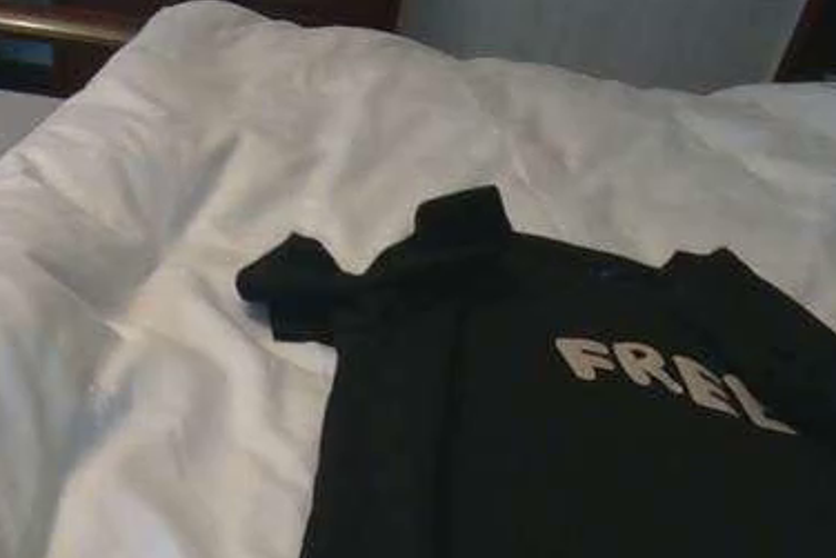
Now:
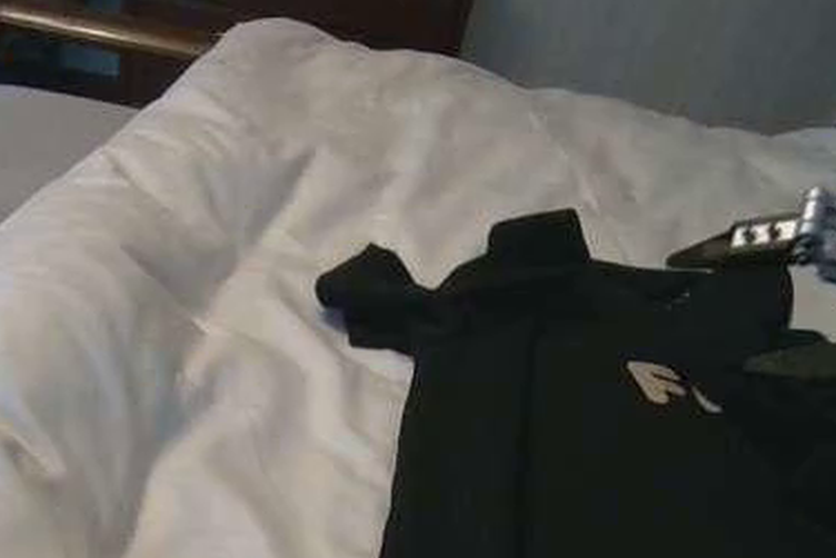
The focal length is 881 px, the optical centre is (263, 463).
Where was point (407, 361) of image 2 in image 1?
[331, 352]
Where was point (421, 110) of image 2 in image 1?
[350, 88]
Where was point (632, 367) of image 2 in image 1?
[560, 344]
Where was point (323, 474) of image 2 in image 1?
[243, 478]
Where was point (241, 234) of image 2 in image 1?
[162, 230]
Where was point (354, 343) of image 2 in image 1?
[278, 337]
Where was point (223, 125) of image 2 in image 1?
[143, 117]
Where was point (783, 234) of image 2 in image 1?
moved
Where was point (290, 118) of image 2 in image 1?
[214, 105]
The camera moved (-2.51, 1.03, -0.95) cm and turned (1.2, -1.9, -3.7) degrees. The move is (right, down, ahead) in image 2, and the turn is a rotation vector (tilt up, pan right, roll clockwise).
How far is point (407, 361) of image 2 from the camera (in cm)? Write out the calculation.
In image 1: (331, 352)
Lens distortion: small
Without the rotation = (331, 352) rotated by (-1.2, 1.9, 3.7) degrees = (367, 376)
Parallax in x = 367 - 407 = -40 px
Pixels from centre = 367 - 263 = 104 px
Depth = (focal length × move right - pixels from centre × move ahead) / parallax = (881 × (-2.51) - 104 × (-0.95)) / (-40) = (-2211.31 - (-98.8)) / (-40) = -2112.51 / (-40) = 52.8 cm
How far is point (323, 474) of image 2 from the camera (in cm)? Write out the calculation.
In image 1: (243, 478)
Lens distortion: small
Without the rotation = (243, 478) rotated by (-1.2, 1.9, 3.7) degrees = (271, 496)
Parallax in x = 271 - 323 = -52 px
Pixels from centre = 271 - 263 = 8 px
Depth = (focal length × move right - pixels from centre × move ahead) / parallax = (881 × (-2.51) - 8 × (-0.95)) / (-52) = (-2211.31 - (-7.6)) / (-52) = -2203.71 / (-52) = 42.4 cm
